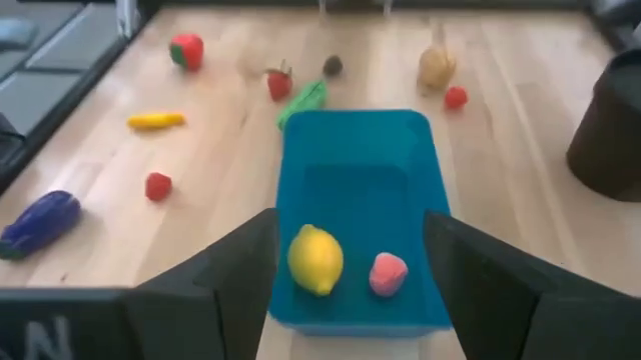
<question>How much further along its pointing direction must the tool tip go to reach the level of the shallow teal-blue plastic container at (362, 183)?
1. 33.3 centimetres 2. 21.4 centimetres</question>
<answer>2</answer>
<question>Lateral shift needed to align the end effector with the shallow teal-blue plastic container?
1. 3.3 centimetres to the left 2. 3.3 centimetres to the right</question>
<answer>2</answer>
